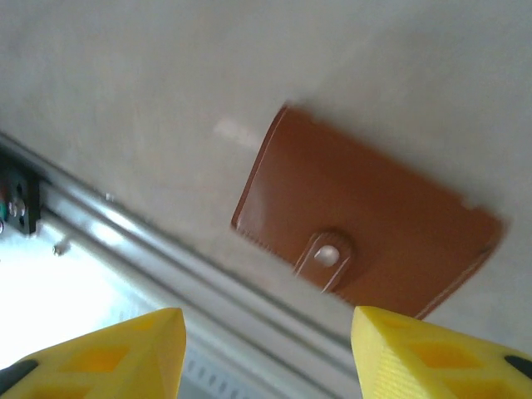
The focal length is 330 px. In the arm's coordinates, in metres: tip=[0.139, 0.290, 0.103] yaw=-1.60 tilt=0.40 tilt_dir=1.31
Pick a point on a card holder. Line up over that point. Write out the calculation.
Card holder: pixel (366, 216)
Going straight down, the gripper lands at: (325, 221)
Error right in the image ≈ 0.018 m
Error up in the image ≈ 0.006 m
Image right, in the arm's axes = (cos(yaw), sin(yaw)) = (cos(-1.60), sin(-1.60)) = (-0.029, -1.000)
Image up, in the arm's axes = (-sin(yaw), cos(yaw)) = (1.000, -0.029)
Move = error right × image right + error up × image up = 0.018 × (-0.029, -1.000) + 0.006 × (1.000, -0.029) = (0.005, -0.018) m
Target = tip + move = (0.139, 0.290) + (0.005, -0.018) = (0.144, 0.272) m
Distance to move = √(0.005² + (-0.018)²) = 0.019 m
Lined up before the move (within 0.02 m)? 0.019 < 0.02, so yes
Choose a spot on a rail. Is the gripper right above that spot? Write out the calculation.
Rail: pixel (125, 225)
Going straight down, the gripper lands at: (325, 221)
Error right in the image ≈ -0.154 m
Error up in the image ≈ -0.038 m
Image right, in the arm's axes = (cos(yaw), sin(yaw)) = (cos(-1.60), sin(-1.60)) = (-0.029, -1.000)
Image up, in the arm's axes = (-sin(yaw), cos(yaw)) = (1.000, -0.029)
Move = error right × image right + error up × image up = -0.154 × (-0.029, -1.000) + (-0.038) × (1.000, -0.029) = (-0.034, 0.155) m
Target = tip + move = (0.139, 0.290) + (-0.034, 0.155) = (0.105, 0.445) m
Distance to move = √((-0.034)² + 0.155²) = 0.159 m
Lined up (within 0.02 m)? 0.159 ≥ 0.02, so no
